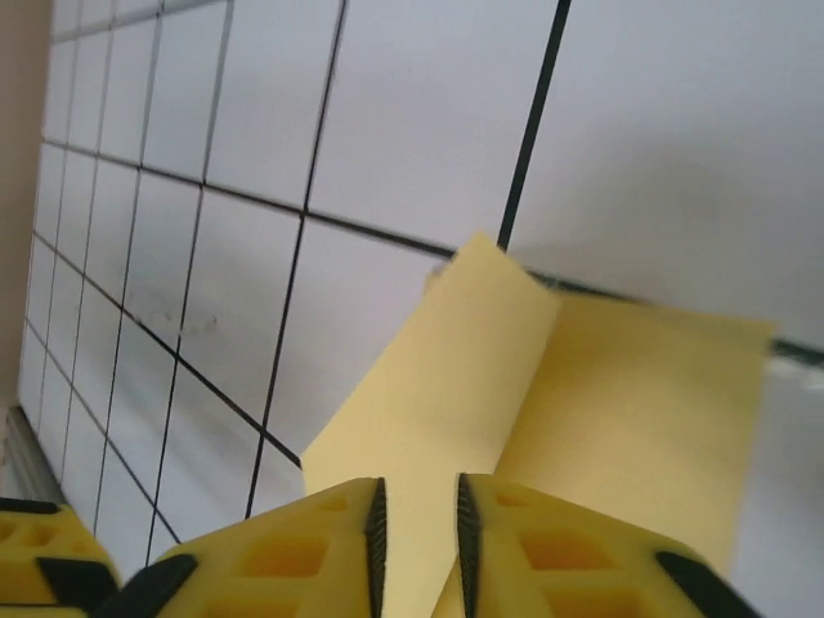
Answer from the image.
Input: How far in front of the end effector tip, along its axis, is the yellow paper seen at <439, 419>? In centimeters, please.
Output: 3.6
